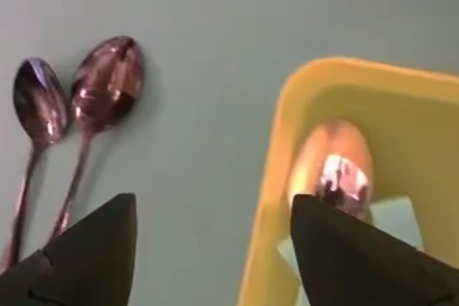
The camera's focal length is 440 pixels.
Operator: Looking through the wrist camera, on which side of the gripper would you not find the spoon at [108, 81]: left or right?
A. left
B. right
Robot: B
Operator: Pulling the spoon at [108, 81] toward the side edge of the photo it's farthest from: left or right?
A. right
B. left
Robot: A
